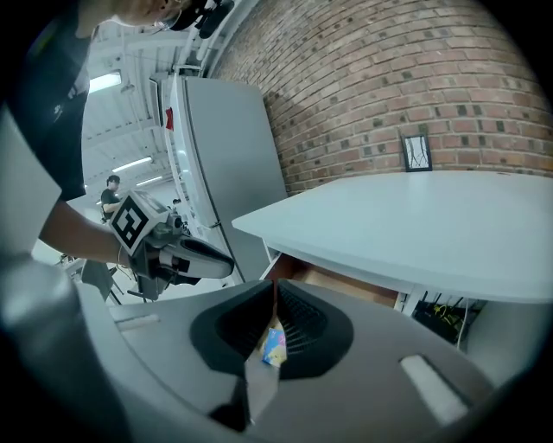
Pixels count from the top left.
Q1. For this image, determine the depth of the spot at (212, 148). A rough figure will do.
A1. I'd say 22 inches.

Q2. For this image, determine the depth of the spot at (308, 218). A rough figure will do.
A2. I'd say 8 inches.

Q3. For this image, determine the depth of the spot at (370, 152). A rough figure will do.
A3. I'd say 19 inches.

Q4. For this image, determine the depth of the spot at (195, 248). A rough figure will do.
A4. I'd say 8 inches.

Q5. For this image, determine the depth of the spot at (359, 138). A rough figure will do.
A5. I'd say 19 inches.

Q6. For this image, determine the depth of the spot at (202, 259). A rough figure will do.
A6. I'd say 6 inches.

